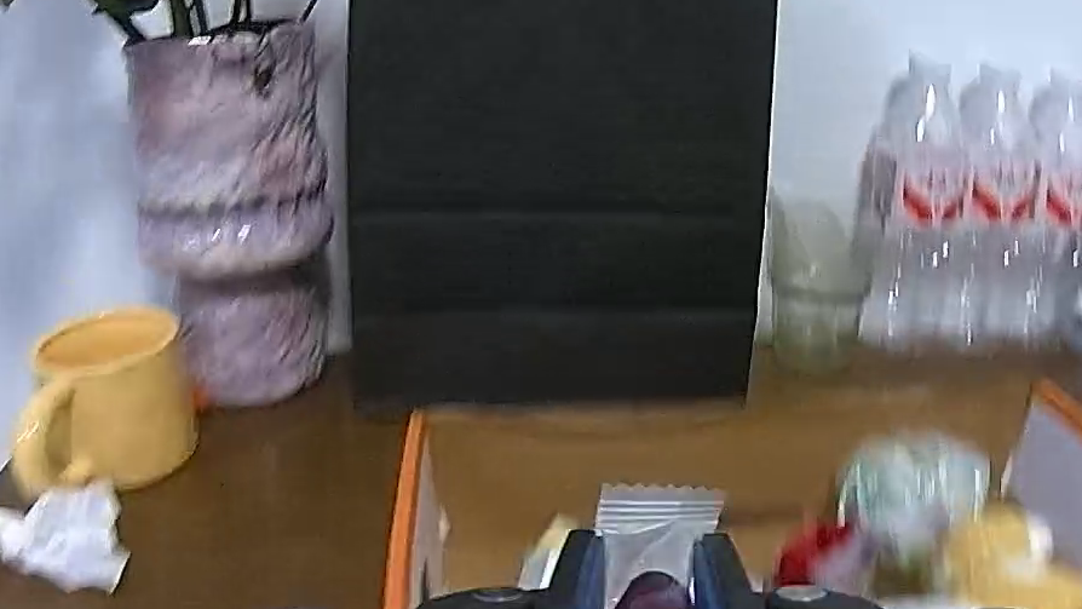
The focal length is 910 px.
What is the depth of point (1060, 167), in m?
0.64
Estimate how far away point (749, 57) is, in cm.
51.2
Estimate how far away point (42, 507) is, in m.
0.38
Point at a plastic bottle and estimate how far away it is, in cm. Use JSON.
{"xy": [995, 311], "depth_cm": 70.3}
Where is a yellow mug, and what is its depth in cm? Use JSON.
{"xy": [108, 409], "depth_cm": 43.1}
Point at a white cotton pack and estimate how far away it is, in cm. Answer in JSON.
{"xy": [61, 540], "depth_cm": 37.6}
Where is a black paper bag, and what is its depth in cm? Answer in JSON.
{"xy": [558, 81], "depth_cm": 51.0}
